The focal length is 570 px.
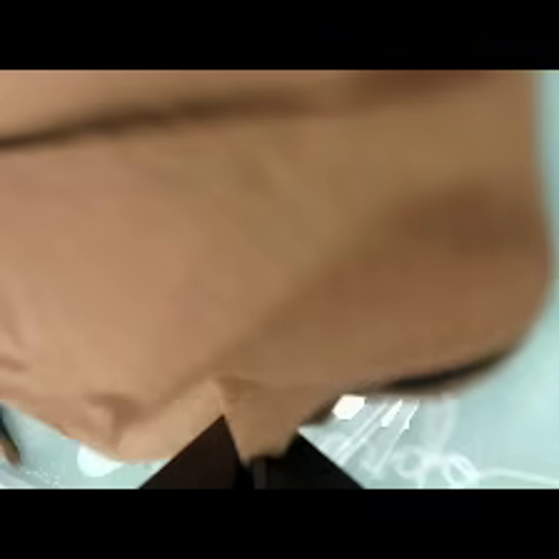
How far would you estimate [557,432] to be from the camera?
0.17 m
